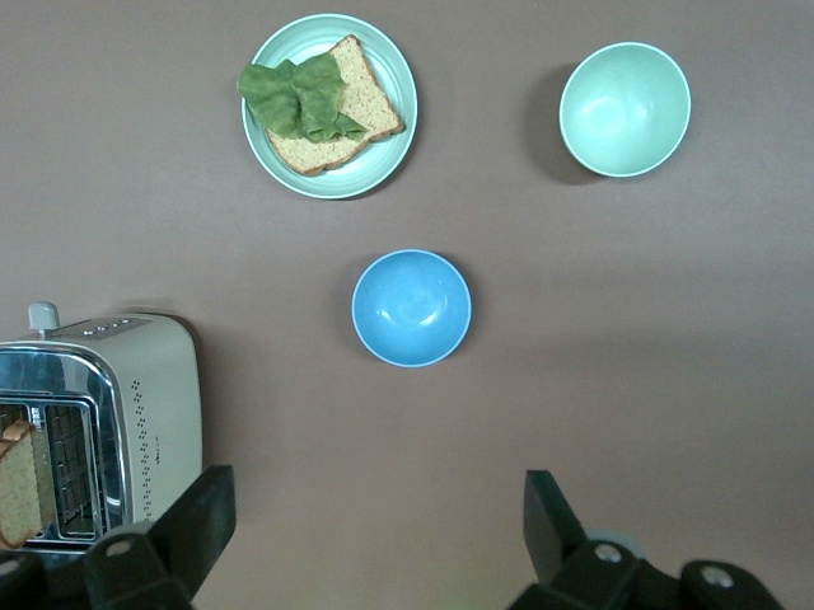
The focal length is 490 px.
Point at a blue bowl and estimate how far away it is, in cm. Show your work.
Position in the image: (411, 308)
Endpoints: (369, 350), (453, 266)
Size in pixels = √((453 - 369)² + (350 - 266)²) = 119 px
Real size ≈ 13.5 cm
Distance = focal length · real size / size in pixels = 490 · 13.5 / 119 = 55.6 cm
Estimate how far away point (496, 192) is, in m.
0.583
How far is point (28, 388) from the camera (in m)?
0.454
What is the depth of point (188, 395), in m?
0.592
